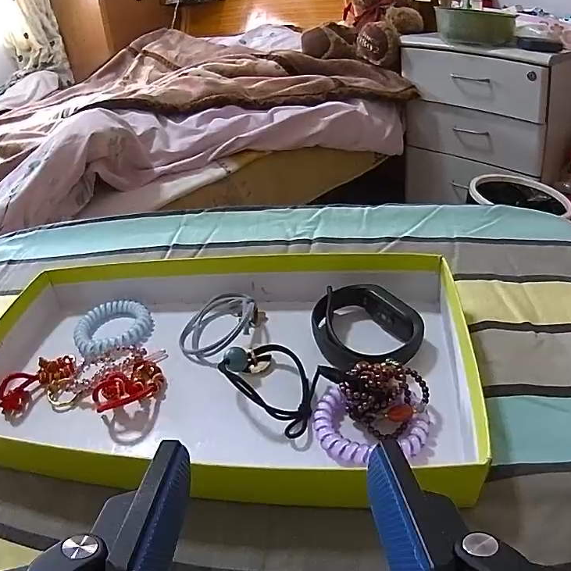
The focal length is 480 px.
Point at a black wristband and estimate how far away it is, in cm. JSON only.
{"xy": [394, 315], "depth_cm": 26.3}
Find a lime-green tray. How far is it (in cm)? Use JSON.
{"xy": [229, 438], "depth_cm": 22.8}
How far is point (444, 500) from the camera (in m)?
0.091
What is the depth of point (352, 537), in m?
0.182
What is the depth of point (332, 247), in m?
0.356
